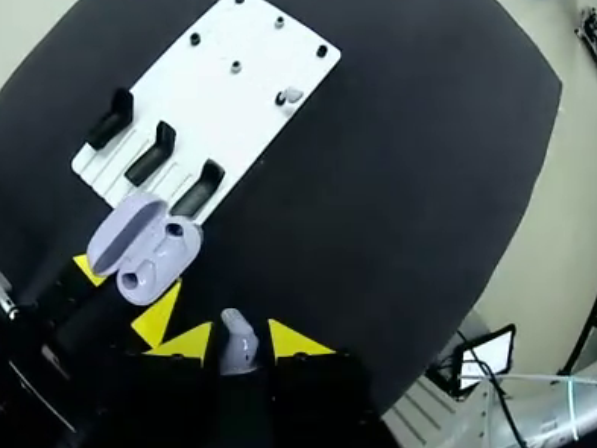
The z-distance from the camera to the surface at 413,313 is 13.9 in.
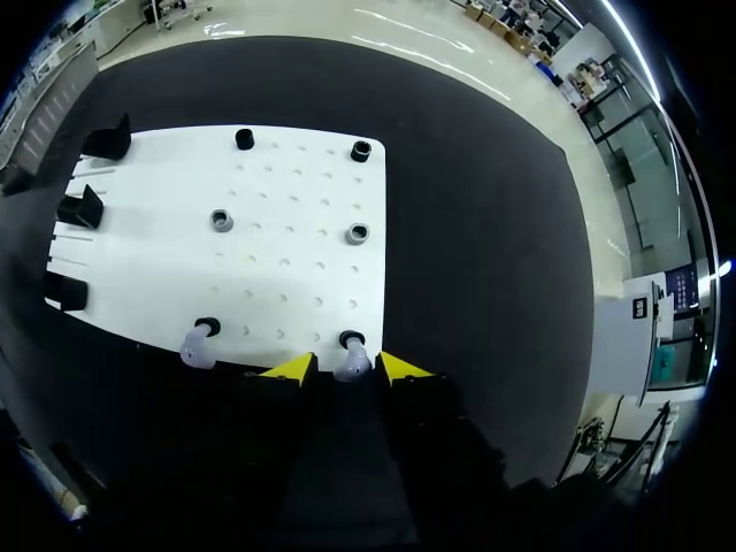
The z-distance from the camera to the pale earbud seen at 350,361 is 3.8 in.
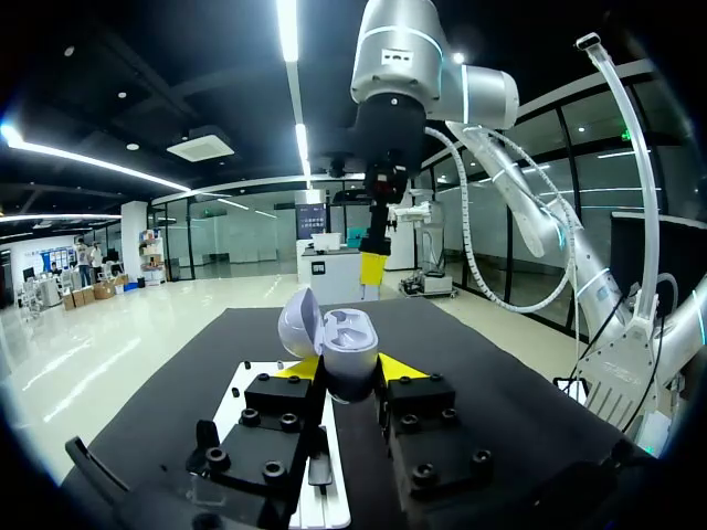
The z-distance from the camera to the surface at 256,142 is 128.5 in.
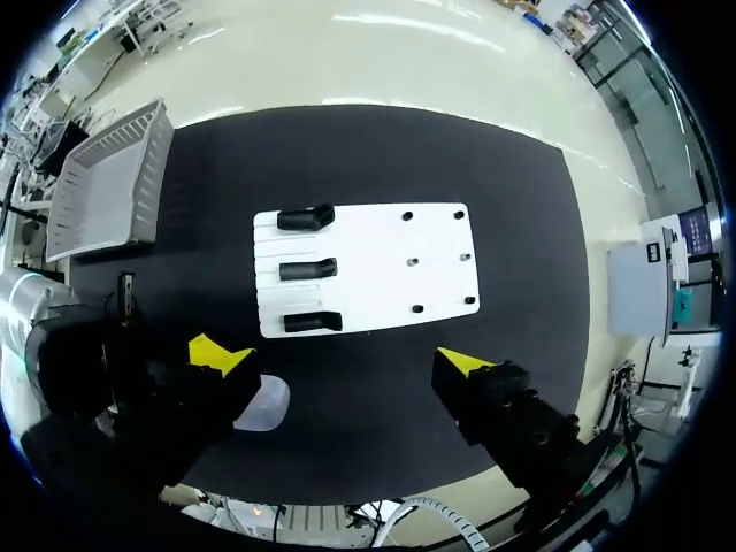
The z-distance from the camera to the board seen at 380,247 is 12.0 in.
